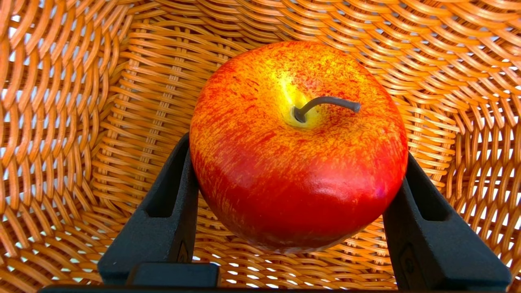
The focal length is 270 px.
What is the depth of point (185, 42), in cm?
16.4
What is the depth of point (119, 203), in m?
0.163
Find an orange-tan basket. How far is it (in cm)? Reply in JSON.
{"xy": [109, 62], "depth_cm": 15.4}
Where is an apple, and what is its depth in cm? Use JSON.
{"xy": [301, 164], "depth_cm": 7.2}
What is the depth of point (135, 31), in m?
0.161
